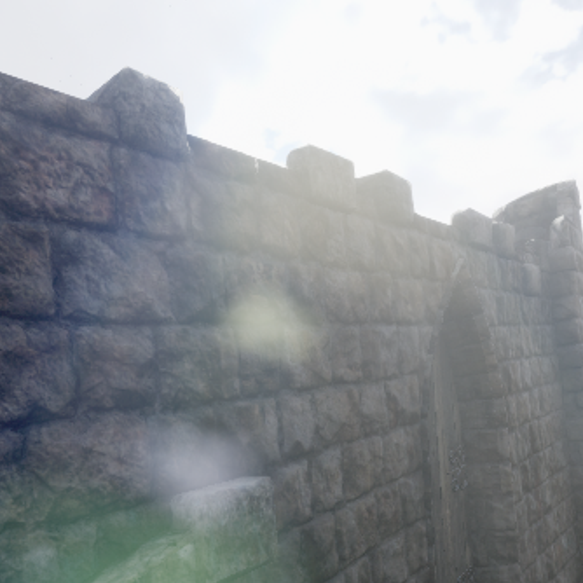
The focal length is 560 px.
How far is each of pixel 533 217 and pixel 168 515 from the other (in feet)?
30.6

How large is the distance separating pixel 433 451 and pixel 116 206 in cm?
435

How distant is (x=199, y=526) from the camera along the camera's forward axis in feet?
7.28

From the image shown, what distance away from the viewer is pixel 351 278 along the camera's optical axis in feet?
13.8

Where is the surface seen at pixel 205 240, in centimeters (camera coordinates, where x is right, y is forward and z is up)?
(-47, 299, 25)

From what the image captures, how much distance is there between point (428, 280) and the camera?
528cm

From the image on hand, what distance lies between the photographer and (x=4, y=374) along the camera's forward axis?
6.63 feet

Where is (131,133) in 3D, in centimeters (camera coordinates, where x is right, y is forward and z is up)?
(-75, 268, 71)

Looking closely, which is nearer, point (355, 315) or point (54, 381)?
point (54, 381)

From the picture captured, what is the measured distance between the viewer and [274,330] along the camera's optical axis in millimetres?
3384

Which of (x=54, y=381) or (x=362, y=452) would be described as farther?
(x=362, y=452)

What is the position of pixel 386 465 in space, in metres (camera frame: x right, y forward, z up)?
(0.73, 4.28, -1.36)

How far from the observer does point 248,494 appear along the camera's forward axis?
245 centimetres

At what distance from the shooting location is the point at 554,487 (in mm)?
7721

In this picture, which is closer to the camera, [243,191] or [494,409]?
[243,191]

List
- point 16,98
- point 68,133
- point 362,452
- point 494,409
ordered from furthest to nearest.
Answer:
point 494,409, point 362,452, point 68,133, point 16,98

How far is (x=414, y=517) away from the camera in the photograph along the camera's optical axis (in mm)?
4547

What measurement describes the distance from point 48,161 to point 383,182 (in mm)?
2859

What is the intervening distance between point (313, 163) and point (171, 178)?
49.2 inches

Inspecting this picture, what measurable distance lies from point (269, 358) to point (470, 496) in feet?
13.7

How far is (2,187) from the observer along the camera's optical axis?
2197mm

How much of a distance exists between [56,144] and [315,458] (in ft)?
7.64

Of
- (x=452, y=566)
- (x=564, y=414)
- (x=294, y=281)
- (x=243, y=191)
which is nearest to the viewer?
(x=243, y=191)
